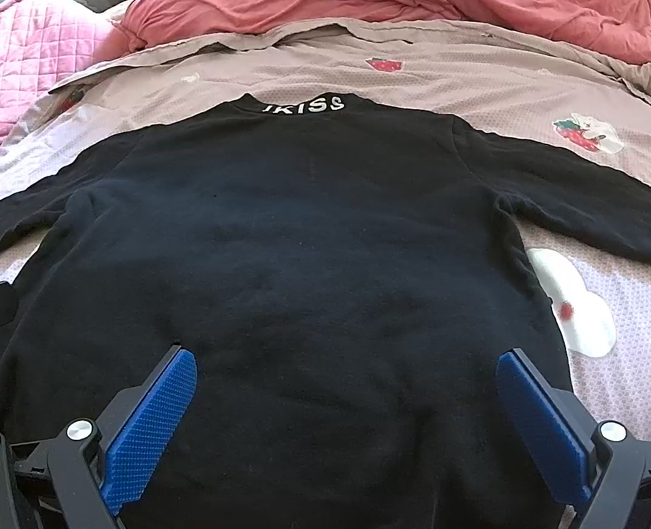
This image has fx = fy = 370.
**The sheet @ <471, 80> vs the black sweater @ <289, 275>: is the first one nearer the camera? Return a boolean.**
False

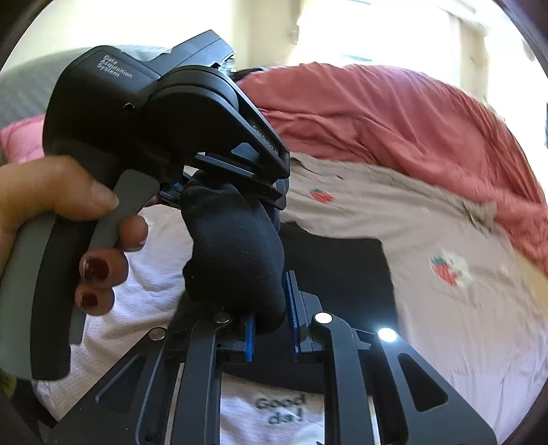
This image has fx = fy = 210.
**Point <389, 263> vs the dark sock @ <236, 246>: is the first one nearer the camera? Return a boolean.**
False

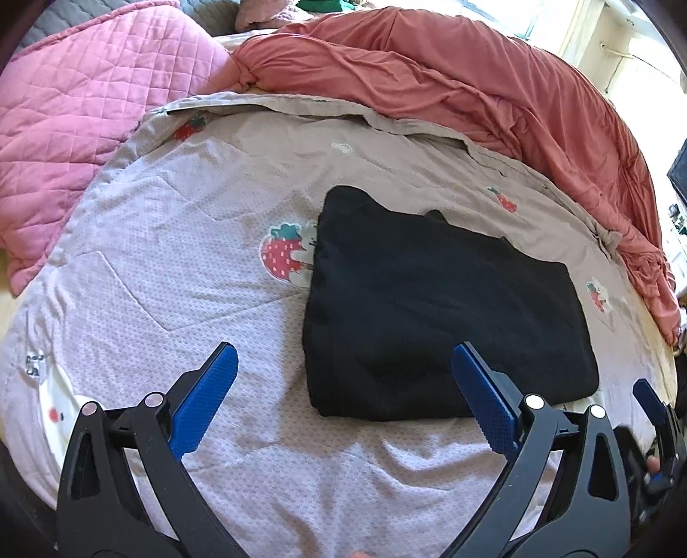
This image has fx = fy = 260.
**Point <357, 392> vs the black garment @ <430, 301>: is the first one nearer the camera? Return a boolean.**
True

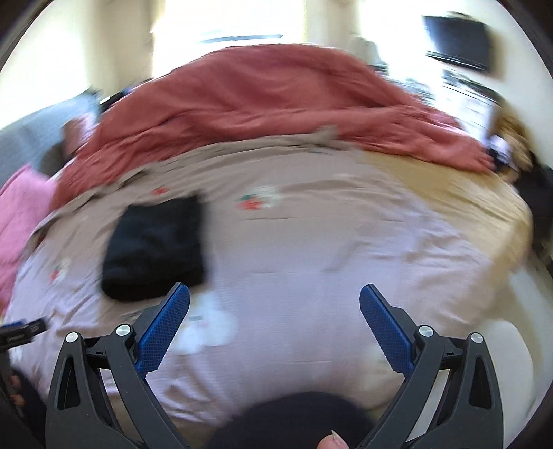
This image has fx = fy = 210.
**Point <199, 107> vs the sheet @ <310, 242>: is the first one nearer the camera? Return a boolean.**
False

